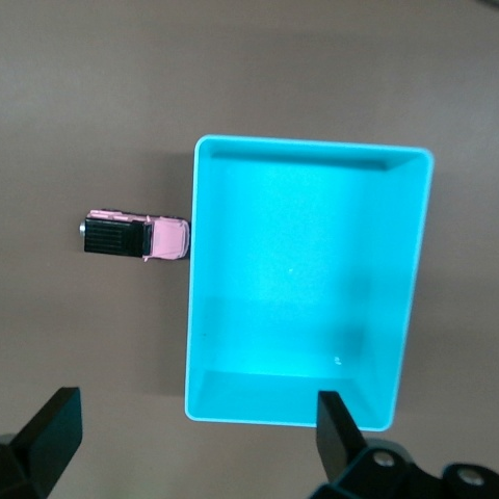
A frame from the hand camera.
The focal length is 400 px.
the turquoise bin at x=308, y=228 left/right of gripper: right
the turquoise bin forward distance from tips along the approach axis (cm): 36.4
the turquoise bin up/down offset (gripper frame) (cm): 4.8 up
